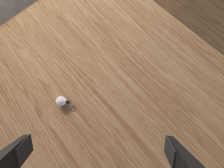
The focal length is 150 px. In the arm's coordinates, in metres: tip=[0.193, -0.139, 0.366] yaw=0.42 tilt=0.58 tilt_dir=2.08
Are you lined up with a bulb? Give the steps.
Bulb: pixel (62, 101)
Spot straight below the gripper: (116, 132)
Gap right in the picture ≈ -0.142 m
Gap up in the picture ≈ 0.078 m
Picture right, in the arm's axes = (cos(yaw), sin(yaw)) = (cos(0.42), sin(0.42)) = (0.913, 0.408)
Picture up, in the arm's axes = (-sin(yaw), cos(yaw)) = (-0.408, 0.913)
Move = gap right · picture right + gap up · picture up = -0.142 · (0.913, 0.408) + 0.078 · (-0.408, 0.913) = (-0.161, 0.013) m
Target = tip + move = (0.193, -0.139) + (-0.161, 0.013) = (0.032, -0.126) m
Length of the move = √((-0.161)² + 0.013²) = 0.162 m
Lined up (within 0.02 m)? 0.162 ≥ 0.02, so no
